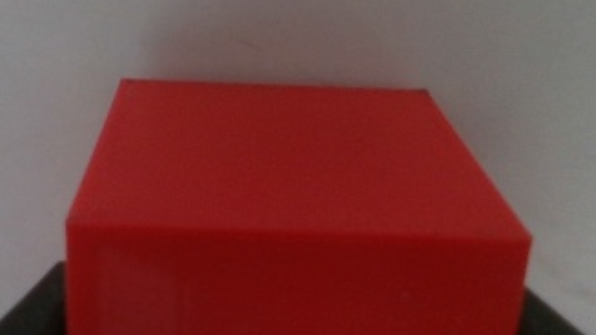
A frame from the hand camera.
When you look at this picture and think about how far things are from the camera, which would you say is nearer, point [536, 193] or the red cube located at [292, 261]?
the red cube located at [292, 261]
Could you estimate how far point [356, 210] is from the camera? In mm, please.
98 mm
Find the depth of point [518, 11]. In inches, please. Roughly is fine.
5 in
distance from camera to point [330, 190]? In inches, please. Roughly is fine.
4 in
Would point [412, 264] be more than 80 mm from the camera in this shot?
yes
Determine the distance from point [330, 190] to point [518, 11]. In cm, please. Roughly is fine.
6 cm
